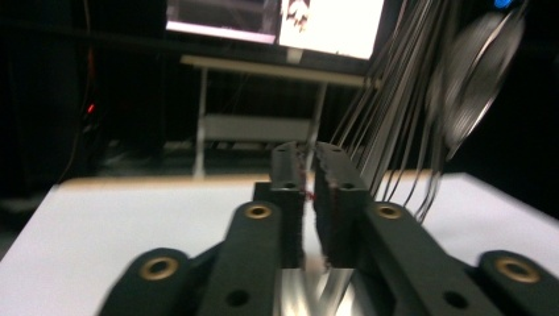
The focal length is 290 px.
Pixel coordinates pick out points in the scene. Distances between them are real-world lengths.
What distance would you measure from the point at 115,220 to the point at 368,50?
1.758 meters

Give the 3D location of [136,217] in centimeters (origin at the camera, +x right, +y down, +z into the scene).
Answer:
(-17.9, 7.5, 35.7)

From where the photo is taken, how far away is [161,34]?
142.9cm

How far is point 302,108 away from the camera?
77.62 inches

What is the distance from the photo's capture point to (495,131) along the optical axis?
1.268 metres

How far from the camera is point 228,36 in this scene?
4.907 ft

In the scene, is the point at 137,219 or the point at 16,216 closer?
the point at 137,219

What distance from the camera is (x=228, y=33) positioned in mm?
1492

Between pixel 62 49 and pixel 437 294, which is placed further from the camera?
pixel 62 49

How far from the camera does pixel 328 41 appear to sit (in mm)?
1670

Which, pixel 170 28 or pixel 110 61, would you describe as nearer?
pixel 170 28

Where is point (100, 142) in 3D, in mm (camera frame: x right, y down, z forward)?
(-1055, -91, 1678)

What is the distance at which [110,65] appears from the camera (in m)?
1.585

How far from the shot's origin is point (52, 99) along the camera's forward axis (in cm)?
118.5

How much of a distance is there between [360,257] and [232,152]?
1.862m

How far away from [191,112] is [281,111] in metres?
0.590

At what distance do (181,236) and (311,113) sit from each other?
1.745 meters

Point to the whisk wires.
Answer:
(388, 119)
